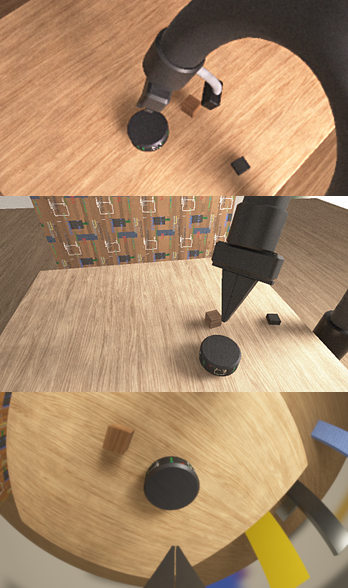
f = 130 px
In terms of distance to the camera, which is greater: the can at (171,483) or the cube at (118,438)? The can is farther.
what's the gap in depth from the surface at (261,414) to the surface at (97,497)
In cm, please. Around 6.8 centimetres deeper.
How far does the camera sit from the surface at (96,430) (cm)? Its depth is about 15.7 centimetres.
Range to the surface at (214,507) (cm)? Close to 26.6 centimetres.
